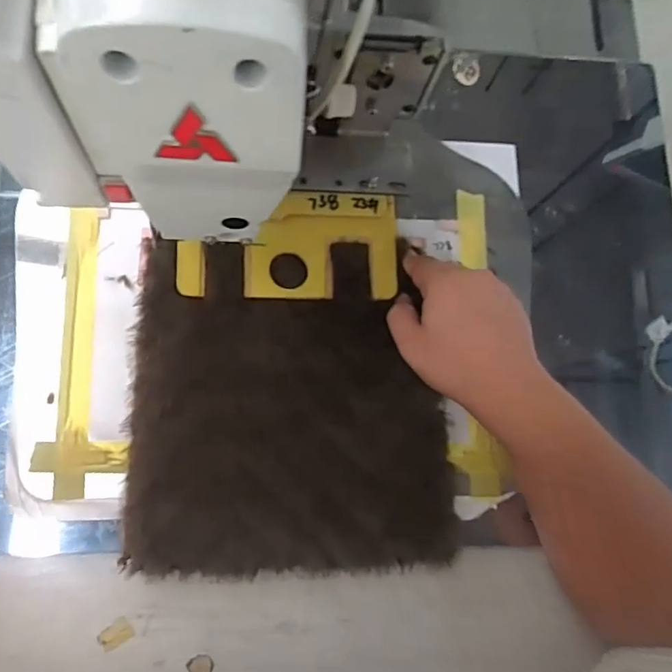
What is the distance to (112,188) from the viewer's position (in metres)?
0.291

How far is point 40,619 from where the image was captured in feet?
1.178

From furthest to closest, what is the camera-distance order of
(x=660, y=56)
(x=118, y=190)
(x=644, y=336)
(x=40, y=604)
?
(x=660, y=56) → (x=644, y=336) → (x=40, y=604) → (x=118, y=190)

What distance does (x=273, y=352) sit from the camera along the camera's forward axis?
407 mm

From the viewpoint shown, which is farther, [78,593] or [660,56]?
[660,56]

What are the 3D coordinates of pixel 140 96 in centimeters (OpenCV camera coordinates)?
(-8.1, -9.9, 21.5)

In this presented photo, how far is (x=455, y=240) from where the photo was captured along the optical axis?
1.580ft

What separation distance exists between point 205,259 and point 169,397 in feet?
0.388

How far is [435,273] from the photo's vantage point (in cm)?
39.1

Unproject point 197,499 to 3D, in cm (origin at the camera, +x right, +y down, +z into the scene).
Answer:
(-10.5, 12.3, 37.3)

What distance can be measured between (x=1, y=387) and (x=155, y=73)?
29.9cm

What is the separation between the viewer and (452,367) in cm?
37.9

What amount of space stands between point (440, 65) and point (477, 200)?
12.5 centimetres

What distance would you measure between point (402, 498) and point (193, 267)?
0.814 feet

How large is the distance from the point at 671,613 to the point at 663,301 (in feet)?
0.865

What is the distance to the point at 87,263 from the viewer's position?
0.418 meters

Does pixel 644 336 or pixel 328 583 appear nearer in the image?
pixel 328 583

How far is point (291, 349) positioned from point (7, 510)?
0.250 meters

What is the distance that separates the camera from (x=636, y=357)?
1.591 feet

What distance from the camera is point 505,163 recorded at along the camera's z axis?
1.667 ft

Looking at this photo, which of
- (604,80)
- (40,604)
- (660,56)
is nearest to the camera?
(40,604)

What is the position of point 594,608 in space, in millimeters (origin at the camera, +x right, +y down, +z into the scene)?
(188, 200, 382)

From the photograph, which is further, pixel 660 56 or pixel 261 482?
pixel 660 56
